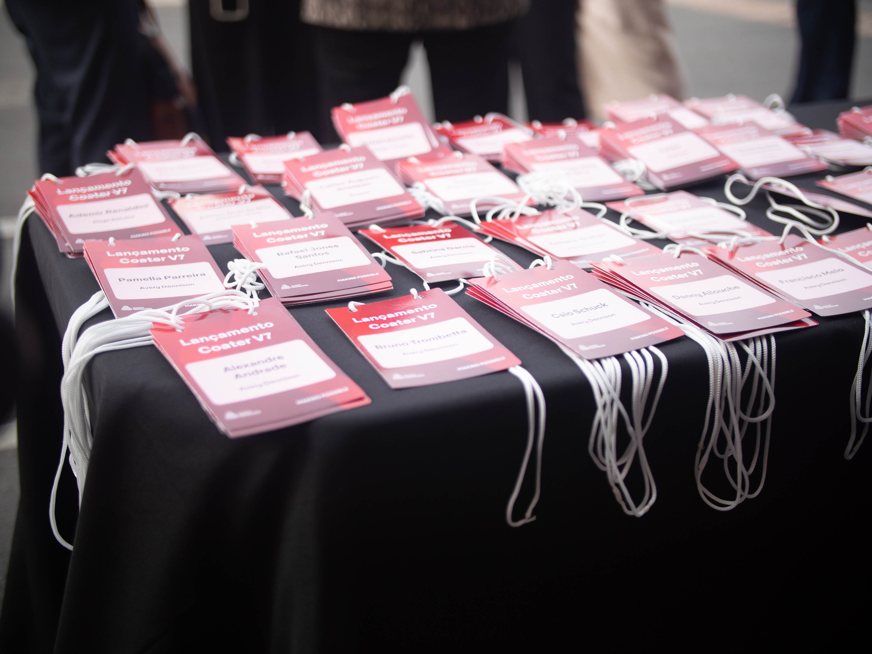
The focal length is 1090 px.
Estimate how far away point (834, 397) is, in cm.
69.2
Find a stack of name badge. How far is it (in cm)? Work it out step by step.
Pixel: (705, 294)
Opposite edges: (595, 264), (816, 323)
Span in pixels = √((816 - 595)² + (323 - 264)²) = 229 px
Actual span ≈ 14.6 cm
Distance from the camera = focal length · actual span / span in pixels = 1090 · 14.6 / 229 = 69.5 cm
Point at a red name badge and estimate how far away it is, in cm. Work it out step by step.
Pixel: (255, 370)
Opposite edges: (153, 335), (369, 403)
Span in pixels = √((369 - 153)² + (403 - 335)²) = 226 px
Actual span ≈ 12.5 cm
Distance from the camera = focal length · actual span / span in pixels = 1090 · 12.5 / 226 = 60.3 cm
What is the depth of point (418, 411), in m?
0.59
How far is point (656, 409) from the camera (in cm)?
64.5
